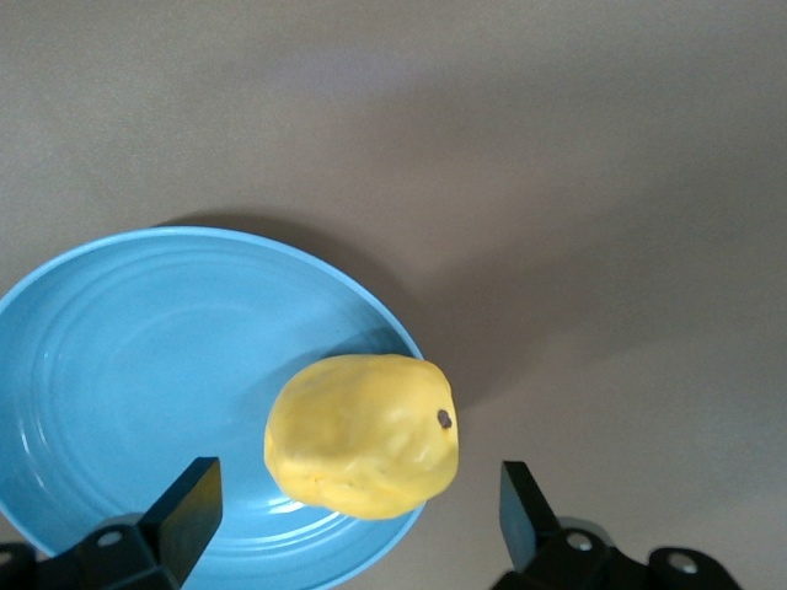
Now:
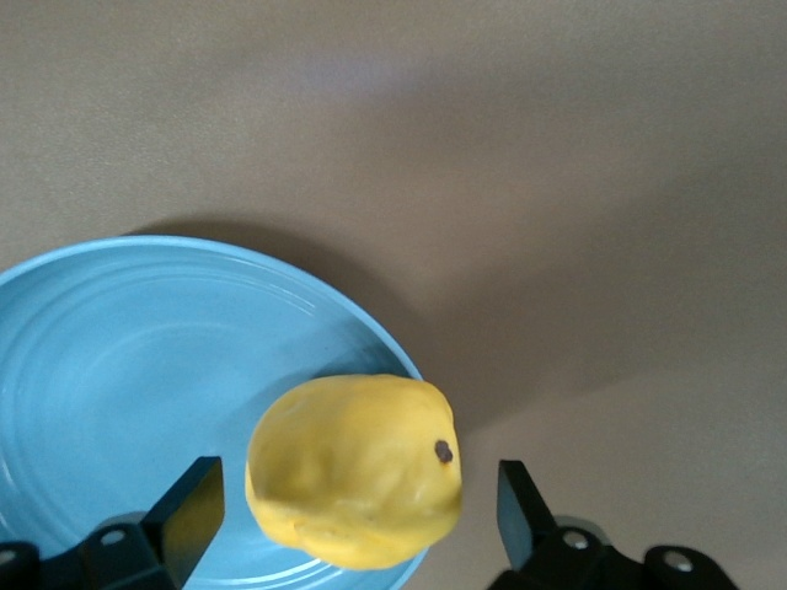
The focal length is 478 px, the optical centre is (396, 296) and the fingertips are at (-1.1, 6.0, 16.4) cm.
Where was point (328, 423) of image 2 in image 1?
[345, 395]
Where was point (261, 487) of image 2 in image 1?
[284, 448]
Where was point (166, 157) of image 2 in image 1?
[202, 156]
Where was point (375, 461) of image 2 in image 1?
[387, 426]
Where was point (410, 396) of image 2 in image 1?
[415, 372]
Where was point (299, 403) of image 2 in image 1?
[316, 378]
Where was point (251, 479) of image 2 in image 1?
[273, 443]
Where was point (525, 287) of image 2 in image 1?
[519, 273]
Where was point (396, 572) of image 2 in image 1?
[399, 523]
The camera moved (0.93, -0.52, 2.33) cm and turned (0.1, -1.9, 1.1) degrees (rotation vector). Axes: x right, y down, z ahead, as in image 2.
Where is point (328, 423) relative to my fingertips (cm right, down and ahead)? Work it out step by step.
Match in image 1: (345, 395)
Lens distortion: small
Without the rotation = (345, 395) rotated by (-0.1, 1.9, -1.1) degrees = (363, 396)
Shift in x = 363 - 328 = 35 px
Pixels from centre = 363 - 396 = -33 px
Depth = (focal length · move right - pixels from centre · move ahead) / shift = (478 · 0.93 - (-33) · 2.33) / 35 = (444.54 - (-76.89)) / 35 = 521.43 / 35 = 14.9 cm
Right of the camera = (x - centre x) · depth / focal length = (328 - 396) · 14.9 / 478 = -2.1 cm
Down from the camera = (y - centre y) · depth / focal length = (423 - 296) · 14.9 / 478 = 4.0 cm
Offset = (right, down, depth) - fingertips = (-2.1, 4.0, 14.9) - (-1.1, 6.0, 16.4) = (-1.0, -2.0, -1.5) cm
Is that point where the fingertips would close? no
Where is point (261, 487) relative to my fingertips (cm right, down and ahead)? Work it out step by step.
Match in image 1: (284, 448)
Lens distortion: small
Without the rotation = (284, 448) rotated by (-0.1, 1.9, -1.1) degrees = (303, 450)
Shift in x = 303 - 261 = 42 px
Pixels from centre = 303 - 396 = -93 px
Depth = (focal length · move right - pixels from centre · move ahead) / shift = (478 · 0.93 - (-93) · 2.33) / 42 = (444.54 - (-216.69)) / 42 = 661.23 / 42 = 15.7 cm
Right of the camera = (x - centre x) · depth / focal length = (261 - 396) · 15.7 / 478 = -4.4 cm
Down from the camera = (y - centre y) · depth / focal length = (487 - 296) · 15.7 / 478 = 6.3 cm
Offset = (right, down, depth) - fingertips = (-4.4, 6.3, 15.7) - (-1.1, 6.0, 16.4) = (-3.3, 0.3, -0.7) cm
Is that point where the fingertips would close? maybe
